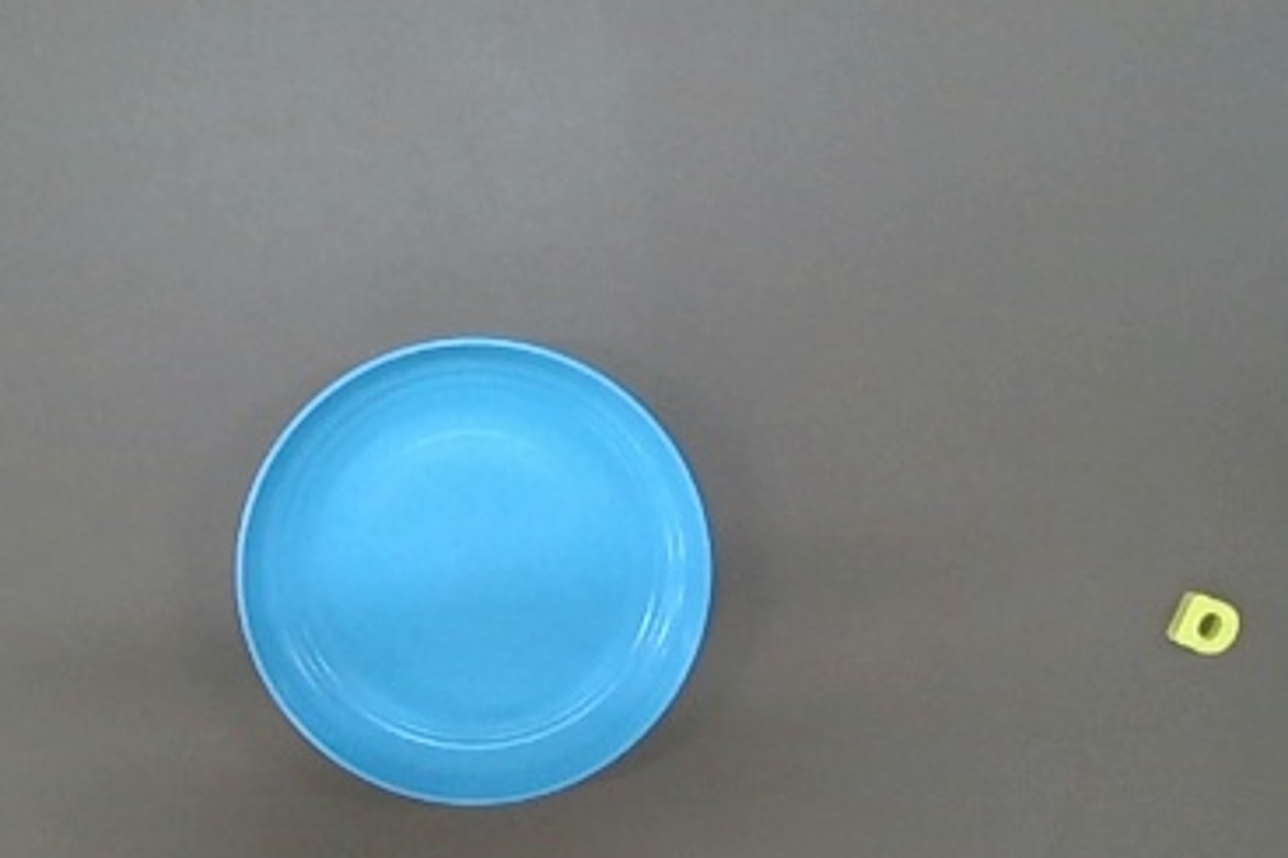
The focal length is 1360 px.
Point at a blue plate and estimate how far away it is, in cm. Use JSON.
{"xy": [470, 565], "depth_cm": 58.4}
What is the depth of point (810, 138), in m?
0.568
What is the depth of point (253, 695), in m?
0.596
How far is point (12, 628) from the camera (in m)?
0.593
